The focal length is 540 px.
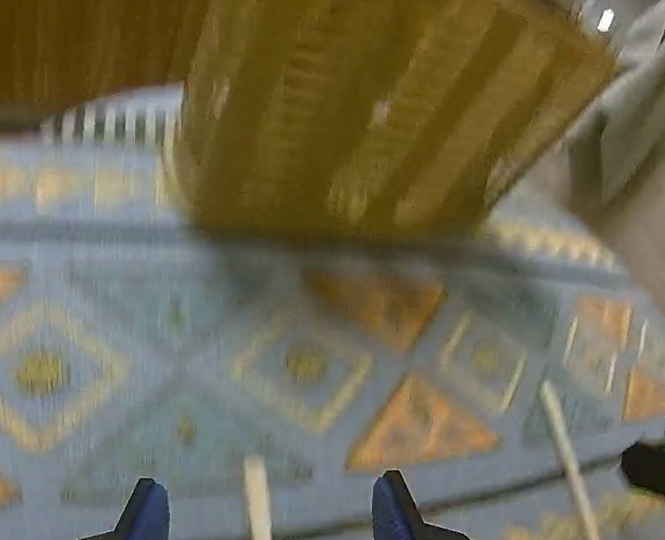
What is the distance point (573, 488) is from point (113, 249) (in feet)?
0.817

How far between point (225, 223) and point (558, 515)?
21.2cm

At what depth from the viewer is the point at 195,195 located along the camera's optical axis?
24.1cm

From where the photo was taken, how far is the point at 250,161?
0.222 metres

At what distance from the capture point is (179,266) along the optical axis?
0.731 ft

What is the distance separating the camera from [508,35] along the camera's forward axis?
0.651 ft

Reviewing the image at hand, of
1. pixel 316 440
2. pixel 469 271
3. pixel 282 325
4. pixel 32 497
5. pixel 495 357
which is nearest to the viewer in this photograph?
pixel 32 497

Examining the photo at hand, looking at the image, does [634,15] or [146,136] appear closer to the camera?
[146,136]

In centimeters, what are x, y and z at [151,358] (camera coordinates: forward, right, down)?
(19.0, -6.7, 3.2)

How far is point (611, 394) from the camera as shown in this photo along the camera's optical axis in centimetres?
30.6

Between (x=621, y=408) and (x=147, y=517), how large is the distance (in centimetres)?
31.0

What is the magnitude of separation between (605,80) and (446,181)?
10.4cm

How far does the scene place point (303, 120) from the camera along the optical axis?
0.211 metres

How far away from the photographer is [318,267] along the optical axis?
0.842 ft

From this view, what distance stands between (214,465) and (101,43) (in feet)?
3.935

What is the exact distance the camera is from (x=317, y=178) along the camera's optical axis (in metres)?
0.240

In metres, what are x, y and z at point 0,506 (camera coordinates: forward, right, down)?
(0.133, -0.104, 0.071)

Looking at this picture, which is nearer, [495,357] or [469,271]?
[495,357]

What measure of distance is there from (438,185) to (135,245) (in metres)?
0.151

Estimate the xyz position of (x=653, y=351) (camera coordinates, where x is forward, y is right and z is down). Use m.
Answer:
(0.368, 0.254, 0.053)

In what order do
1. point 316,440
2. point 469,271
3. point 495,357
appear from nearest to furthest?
point 316,440 < point 495,357 < point 469,271

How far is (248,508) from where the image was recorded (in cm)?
17.0

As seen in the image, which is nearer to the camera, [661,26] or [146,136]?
[146,136]
